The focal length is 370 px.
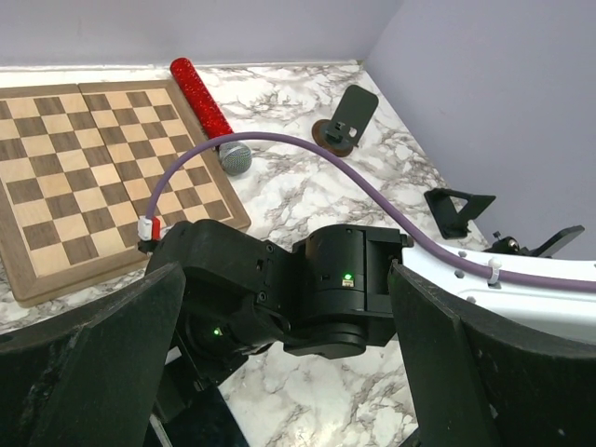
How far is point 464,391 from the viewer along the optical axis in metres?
0.082

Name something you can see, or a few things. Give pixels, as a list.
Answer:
- empty black phone stand (456, 207)

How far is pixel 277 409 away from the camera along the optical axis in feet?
1.474

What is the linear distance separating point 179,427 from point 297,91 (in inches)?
25.26

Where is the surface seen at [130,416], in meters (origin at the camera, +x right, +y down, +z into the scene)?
(-0.049, 0.054, 0.104)

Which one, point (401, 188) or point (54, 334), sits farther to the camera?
point (401, 188)

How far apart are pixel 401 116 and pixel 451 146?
15.3cm

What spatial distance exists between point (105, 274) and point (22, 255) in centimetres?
8.3

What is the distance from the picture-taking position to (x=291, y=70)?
79.4 centimetres

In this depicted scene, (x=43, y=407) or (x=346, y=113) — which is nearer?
(x=43, y=407)

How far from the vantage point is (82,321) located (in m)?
0.087

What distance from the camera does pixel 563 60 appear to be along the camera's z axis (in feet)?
2.116

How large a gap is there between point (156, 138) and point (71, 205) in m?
0.157

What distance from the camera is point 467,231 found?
2.515 feet

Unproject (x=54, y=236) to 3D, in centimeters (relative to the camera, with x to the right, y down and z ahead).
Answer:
(-28.0, 0.9, 41.1)

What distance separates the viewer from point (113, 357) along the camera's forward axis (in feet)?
0.308

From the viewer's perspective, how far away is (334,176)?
692 millimetres

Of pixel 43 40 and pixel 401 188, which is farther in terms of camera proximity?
pixel 401 188
